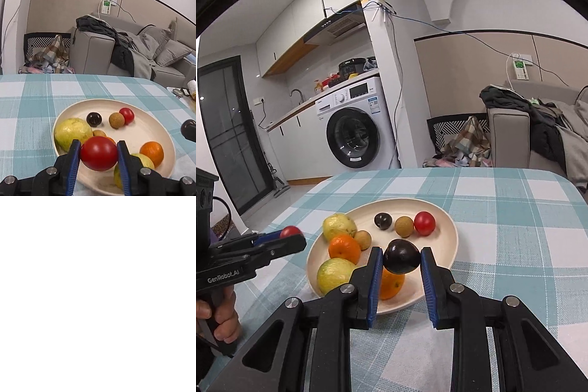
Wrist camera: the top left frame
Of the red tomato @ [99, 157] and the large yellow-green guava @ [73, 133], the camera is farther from the large yellow-green guava.
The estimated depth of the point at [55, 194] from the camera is 6.1 cm.
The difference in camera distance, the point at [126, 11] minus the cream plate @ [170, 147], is 128.3 cm.
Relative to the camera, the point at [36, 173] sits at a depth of 15.0 cm.
